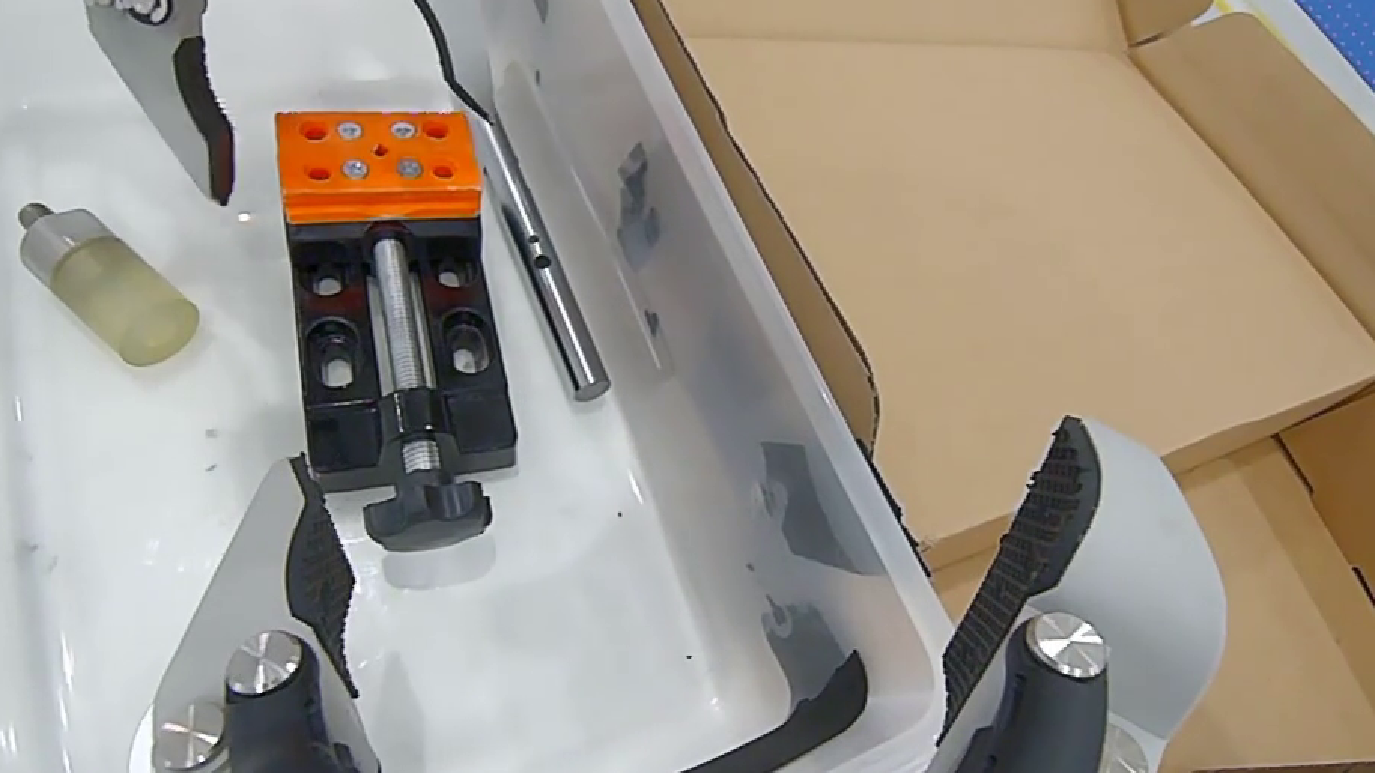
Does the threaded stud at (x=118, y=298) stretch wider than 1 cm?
Yep
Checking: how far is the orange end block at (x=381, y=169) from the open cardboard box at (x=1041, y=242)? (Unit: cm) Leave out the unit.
23.3
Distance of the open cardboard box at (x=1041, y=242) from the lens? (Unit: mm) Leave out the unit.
273
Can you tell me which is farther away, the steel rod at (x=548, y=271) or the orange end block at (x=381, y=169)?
steel rod
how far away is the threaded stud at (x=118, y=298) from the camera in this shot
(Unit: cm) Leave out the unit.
20.4
